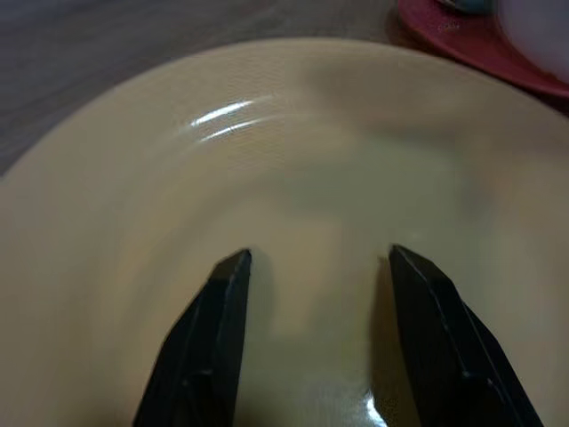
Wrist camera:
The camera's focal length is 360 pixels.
### Need depth of the surface at 316,141 from the camera.
A. 6.4 cm B. 14.2 cm C. 4.3 cm D. 9.5 cm
B

### which is deeper the surface at 504,280 or the surface at 461,306
A. the surface at 504,280 B. the surface at 461,306
A

### How far back from the lens is the surface at 431,267?
A. 4.8 cm B. 9.2 cm C. 17.4 cm D. 2.5 cm
B

### Verify: the surface at 324,209 has smaller depth from the camera than the surface at 262,116.
A. No B. Yes
B

### Checking: how far is the surface at 309,64 from my camera right now?
A. 24.1 cm B. 15.6 cm
B

### What's the straight distance from the surface at 461,306 over to the surface at 431,267?
A. 1.6 cm B. 3.2 cm
A

